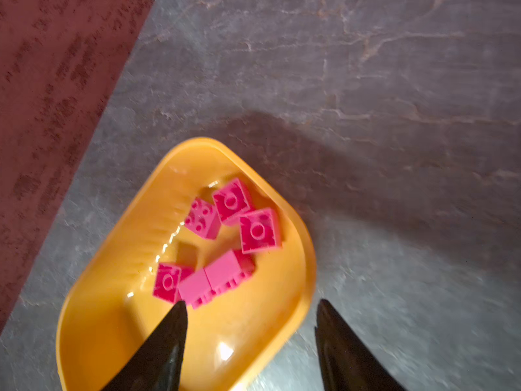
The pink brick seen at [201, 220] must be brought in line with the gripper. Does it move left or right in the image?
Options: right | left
right
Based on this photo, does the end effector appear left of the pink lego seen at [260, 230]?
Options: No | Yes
Yes
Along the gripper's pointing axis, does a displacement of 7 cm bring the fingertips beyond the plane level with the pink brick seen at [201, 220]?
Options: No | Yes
No
